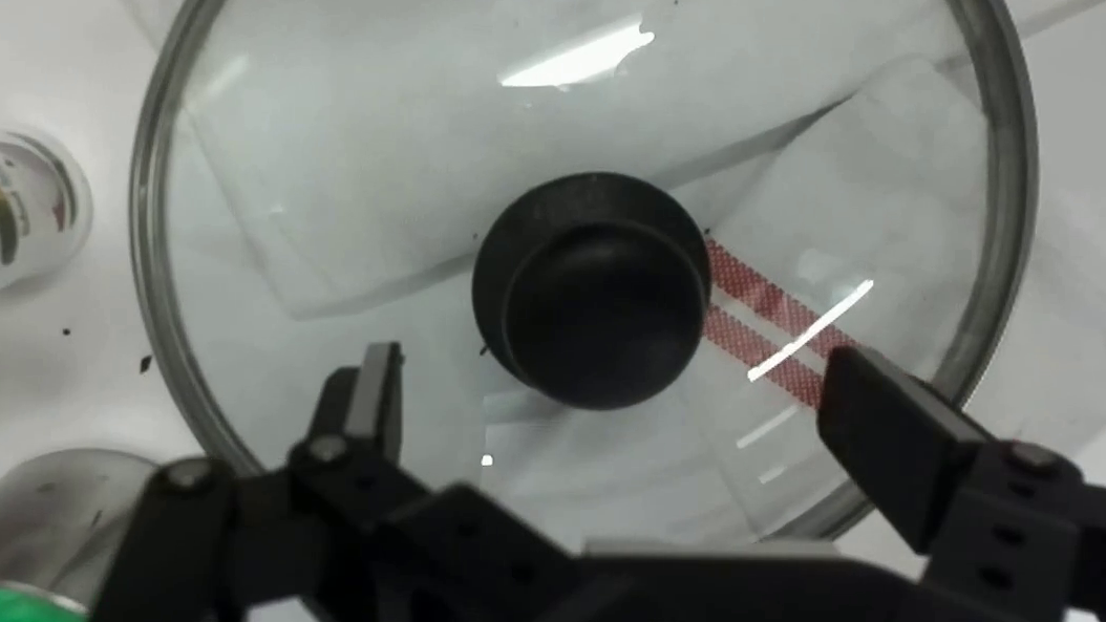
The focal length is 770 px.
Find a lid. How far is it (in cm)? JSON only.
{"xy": [598, 295], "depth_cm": 16.9}
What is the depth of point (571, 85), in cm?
21.5
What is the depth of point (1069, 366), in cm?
24.6
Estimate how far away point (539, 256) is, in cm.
17.0
